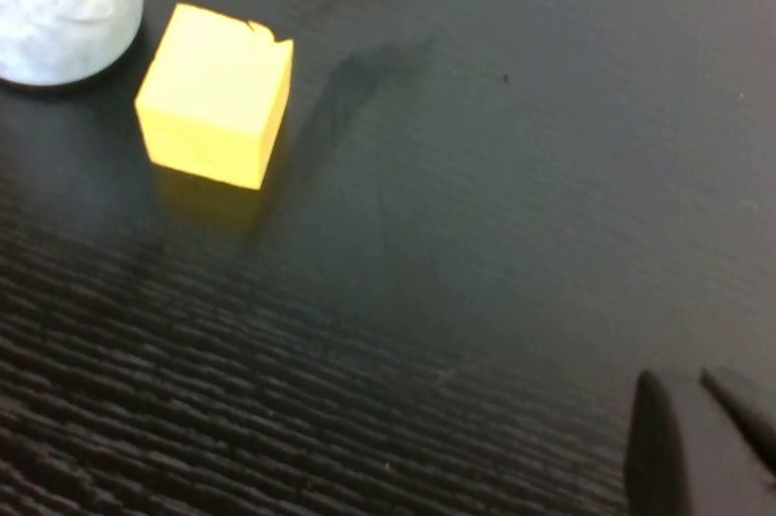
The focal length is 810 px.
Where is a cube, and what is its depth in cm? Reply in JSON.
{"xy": [212, 96], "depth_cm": 23.4}
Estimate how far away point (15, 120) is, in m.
0.254
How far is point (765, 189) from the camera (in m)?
0.293
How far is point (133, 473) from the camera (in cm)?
21.6
